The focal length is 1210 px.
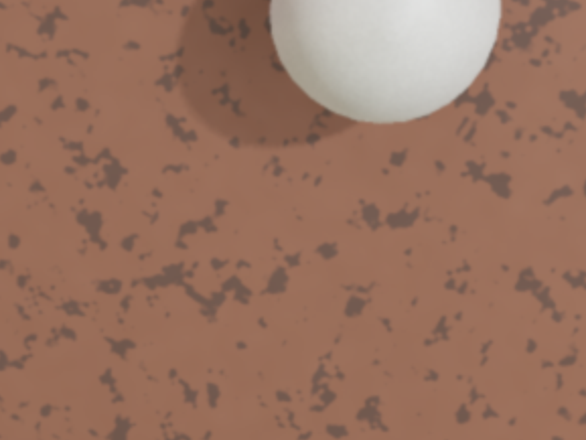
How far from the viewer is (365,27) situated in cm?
19.8

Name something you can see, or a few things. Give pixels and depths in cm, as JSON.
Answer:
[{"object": "ball", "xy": [384, 9], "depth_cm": 19.7}]

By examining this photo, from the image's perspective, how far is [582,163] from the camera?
248 millimetres

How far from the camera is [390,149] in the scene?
0.25 meters

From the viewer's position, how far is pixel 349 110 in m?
0.21

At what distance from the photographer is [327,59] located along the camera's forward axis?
203 millimetres
